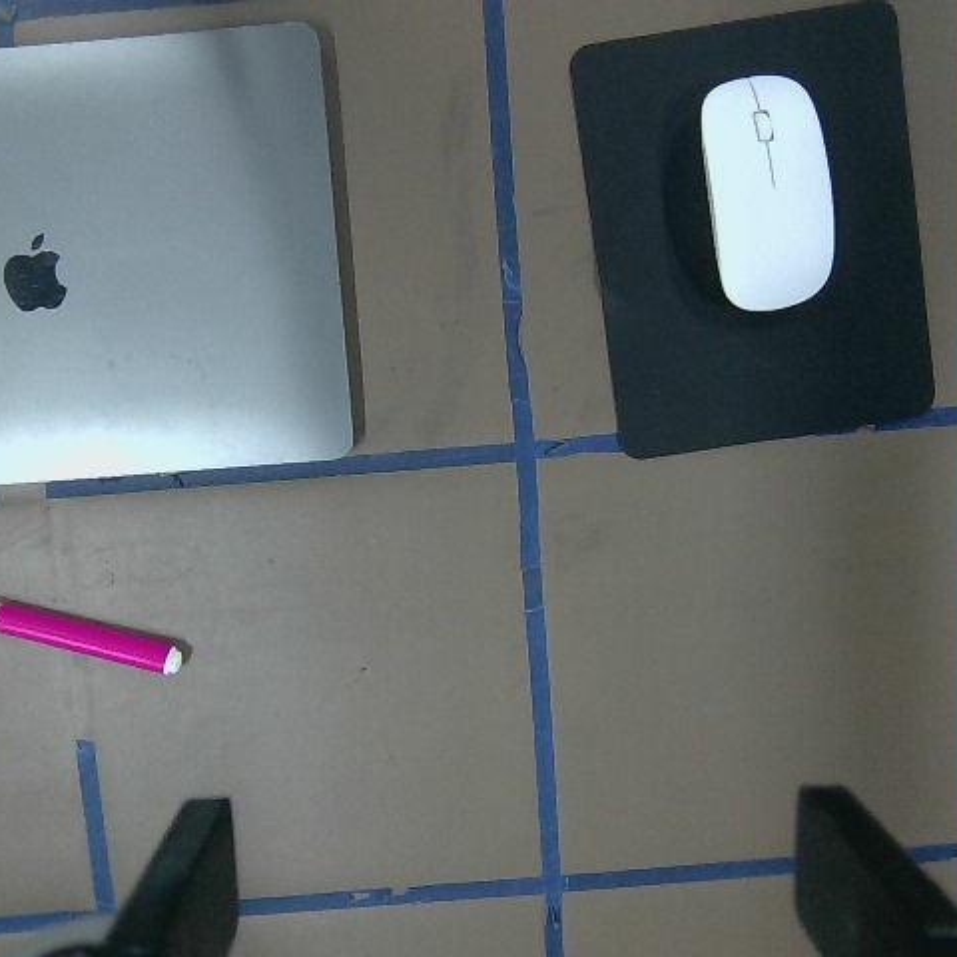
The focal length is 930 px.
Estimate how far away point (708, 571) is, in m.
0.491
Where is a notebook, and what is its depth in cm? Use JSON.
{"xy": [70, 254], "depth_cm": 46.5}
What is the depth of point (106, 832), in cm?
50.6
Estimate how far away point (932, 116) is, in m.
0.465
